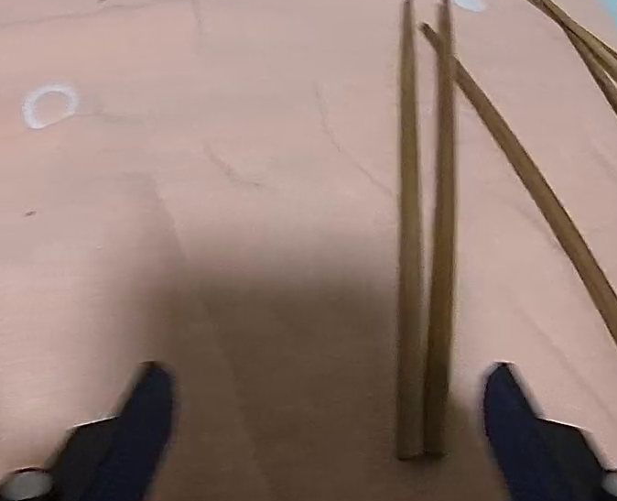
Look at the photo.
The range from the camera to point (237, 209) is 19.3 centimeters.
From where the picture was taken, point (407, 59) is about 25.1 centimeters away.
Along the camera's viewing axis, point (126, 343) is 16.1 centimeters out.
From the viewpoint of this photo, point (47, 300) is 16.6 centimeters away.
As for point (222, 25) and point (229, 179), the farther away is point (222, 25).
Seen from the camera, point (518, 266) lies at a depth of 18.7 centimeters.
